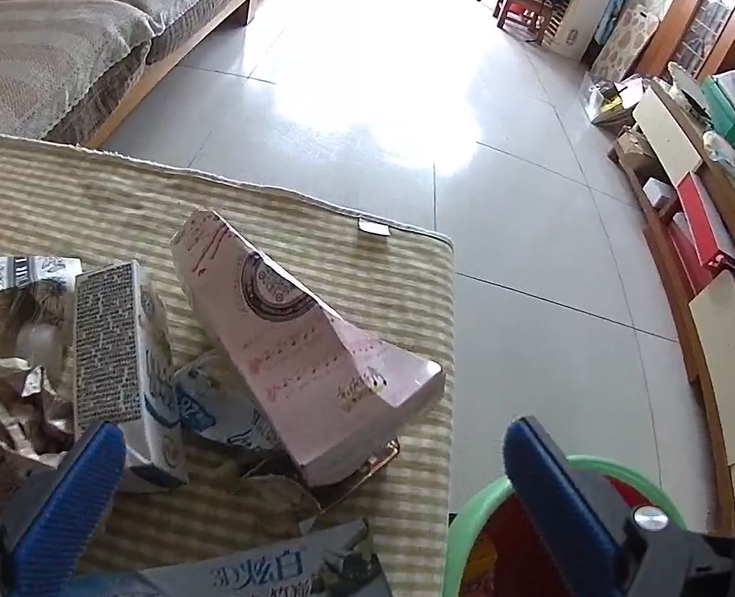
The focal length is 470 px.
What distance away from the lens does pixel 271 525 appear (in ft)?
0.734

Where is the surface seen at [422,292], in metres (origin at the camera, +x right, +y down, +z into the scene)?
(0.041, -0.005, 0.347)

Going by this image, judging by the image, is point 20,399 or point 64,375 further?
point 64,375

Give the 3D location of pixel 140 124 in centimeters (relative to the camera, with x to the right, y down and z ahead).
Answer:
(-59.1, -46.4, 106.9)

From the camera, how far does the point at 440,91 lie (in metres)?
1.605

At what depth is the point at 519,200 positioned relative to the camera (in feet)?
4.279

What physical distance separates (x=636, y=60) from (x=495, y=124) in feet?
4.354

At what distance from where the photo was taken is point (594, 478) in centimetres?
8.4

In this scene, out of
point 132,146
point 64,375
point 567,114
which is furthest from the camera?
point 567,114

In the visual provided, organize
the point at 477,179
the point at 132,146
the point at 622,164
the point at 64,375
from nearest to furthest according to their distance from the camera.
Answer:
the point at 64,375, the point at 132,146, the point at 477,179, the point at 622,164

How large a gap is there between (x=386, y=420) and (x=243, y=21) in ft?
6.013

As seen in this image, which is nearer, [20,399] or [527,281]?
[20,399]

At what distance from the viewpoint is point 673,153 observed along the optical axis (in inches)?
50.42

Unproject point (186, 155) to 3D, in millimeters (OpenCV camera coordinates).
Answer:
(-435, -351, 1042)

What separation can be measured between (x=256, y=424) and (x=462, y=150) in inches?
52.08

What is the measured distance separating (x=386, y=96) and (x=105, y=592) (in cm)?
155.4

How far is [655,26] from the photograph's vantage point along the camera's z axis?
6.096 ft

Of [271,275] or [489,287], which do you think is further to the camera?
[489,287]

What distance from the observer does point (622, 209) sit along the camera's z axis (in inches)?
58.80

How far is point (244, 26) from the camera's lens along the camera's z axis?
5.159 feet

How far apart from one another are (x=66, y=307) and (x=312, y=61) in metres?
1.534

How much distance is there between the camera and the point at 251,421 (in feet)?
0.711

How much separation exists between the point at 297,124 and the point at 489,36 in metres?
1.704
